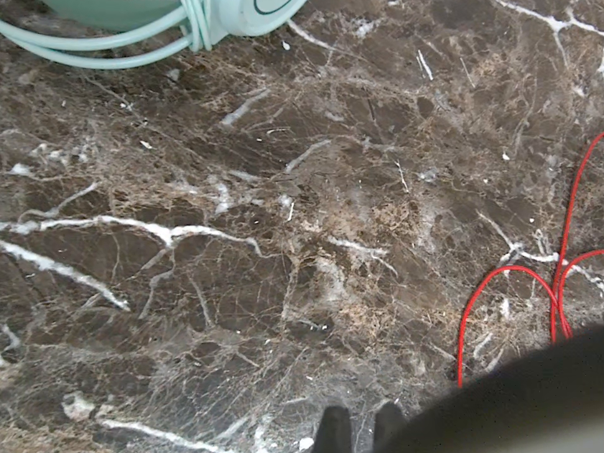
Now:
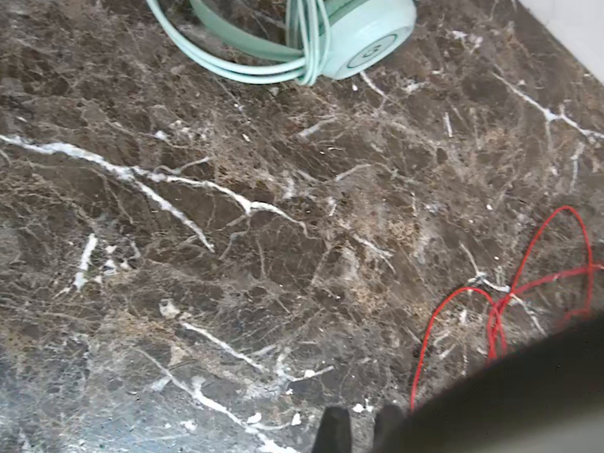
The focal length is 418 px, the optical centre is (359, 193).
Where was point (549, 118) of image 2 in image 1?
[556, 27]
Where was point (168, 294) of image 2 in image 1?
[73, 385]
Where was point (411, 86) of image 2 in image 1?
[363, 28]
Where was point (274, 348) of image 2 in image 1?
[247, 421]
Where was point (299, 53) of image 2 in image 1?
[173, 2]
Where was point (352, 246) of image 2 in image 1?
[329, 253]
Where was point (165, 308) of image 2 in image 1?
[71, 408]
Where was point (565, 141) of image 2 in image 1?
[585, 51]
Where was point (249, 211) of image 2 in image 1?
[170, 242]
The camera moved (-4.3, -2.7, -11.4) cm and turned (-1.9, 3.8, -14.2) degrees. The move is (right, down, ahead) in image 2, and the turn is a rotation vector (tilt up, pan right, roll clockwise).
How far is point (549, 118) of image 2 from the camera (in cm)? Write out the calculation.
Same point in image 1: (556, 27)
Lens distortion: small, but non-square pixels can throw off triangulation
Depth by eye ≈ 54.1 cm
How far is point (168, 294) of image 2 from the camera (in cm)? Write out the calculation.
Same point in image 1: (73, 385)
Lens distortion: small, but non-square pixels can throw off triangulation
Depth by eye ≈ 34.7 cm
